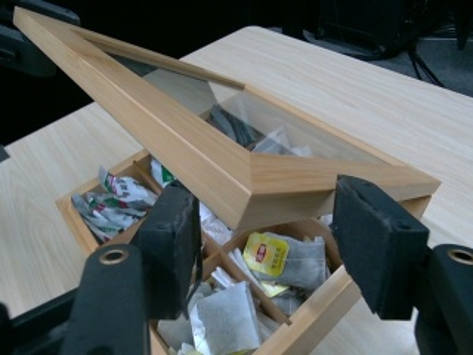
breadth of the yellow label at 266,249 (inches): 1.2
